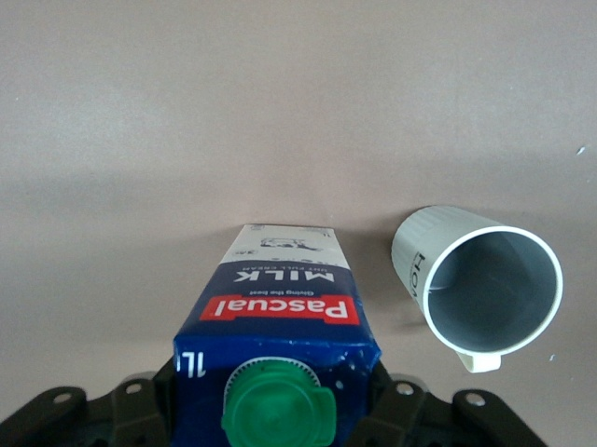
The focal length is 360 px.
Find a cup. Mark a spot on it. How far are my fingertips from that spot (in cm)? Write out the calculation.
Where the fingertips would meet: at (278, 364), depth ~ 16.4 cm
Cup: at (481, 277), depth ~ 28.3 cm
Forward = object depth - fingertip depth = 28.3 - 16.4 = 11.9 cm
Right of the fingertips ~ 15.2 cm
Down from the fingertips ~ -2.3 cm
Distance = sqrt(forward**2 + right**2 + down**2) = sqrt(11.9**2 + 15.2**2 + (-2.3)**2) = 19.4 cm
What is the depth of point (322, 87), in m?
0.279
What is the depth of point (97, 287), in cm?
31.8
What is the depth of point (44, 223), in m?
0.306
